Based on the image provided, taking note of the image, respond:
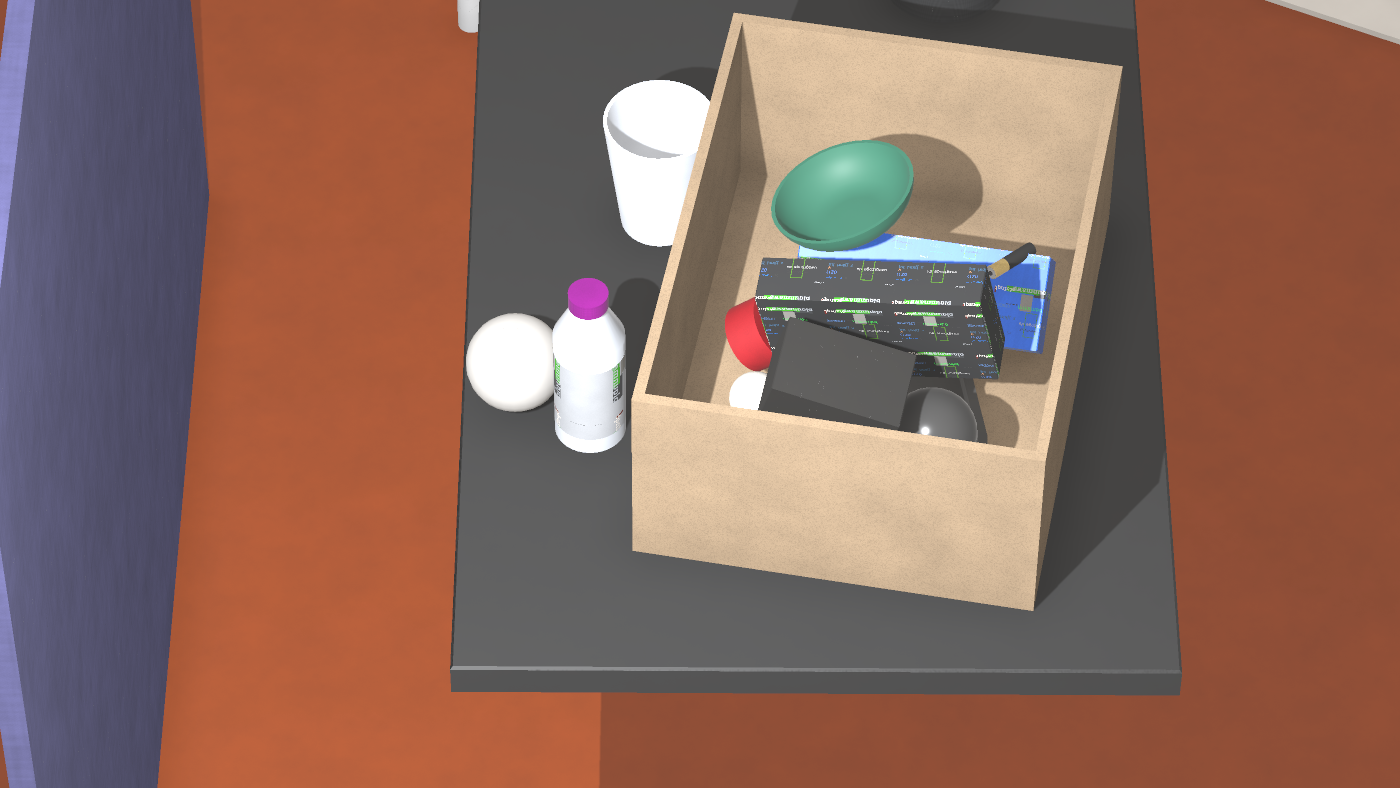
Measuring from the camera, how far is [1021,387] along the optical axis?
4.064 m

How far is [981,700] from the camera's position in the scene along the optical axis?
194.76 inches

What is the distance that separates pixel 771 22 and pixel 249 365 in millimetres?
1260

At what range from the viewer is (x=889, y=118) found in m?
4.133

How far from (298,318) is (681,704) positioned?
0.609 metres

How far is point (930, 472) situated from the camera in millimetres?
3830

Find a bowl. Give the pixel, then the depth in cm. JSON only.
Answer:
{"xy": [844, 195], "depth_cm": 404.5}

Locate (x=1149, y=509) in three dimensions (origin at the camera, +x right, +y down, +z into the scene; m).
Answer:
(0.335, 0.086, 3.989)

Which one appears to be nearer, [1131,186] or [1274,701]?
[1131,186]

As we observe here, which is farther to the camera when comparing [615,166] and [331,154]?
[331,154]

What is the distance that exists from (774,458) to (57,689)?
633mm

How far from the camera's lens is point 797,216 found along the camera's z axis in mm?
4033

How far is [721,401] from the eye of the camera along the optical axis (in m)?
4.053

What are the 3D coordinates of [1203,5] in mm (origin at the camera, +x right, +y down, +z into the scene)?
(522, -403, 5545)

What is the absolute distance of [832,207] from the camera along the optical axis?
4.040 m

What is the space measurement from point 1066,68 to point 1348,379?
1.227m

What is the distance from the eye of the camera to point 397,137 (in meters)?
5.416

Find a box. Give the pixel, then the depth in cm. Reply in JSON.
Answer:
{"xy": [836, 377], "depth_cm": 387.9}

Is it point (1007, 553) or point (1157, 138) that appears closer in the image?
point (1007, 553)
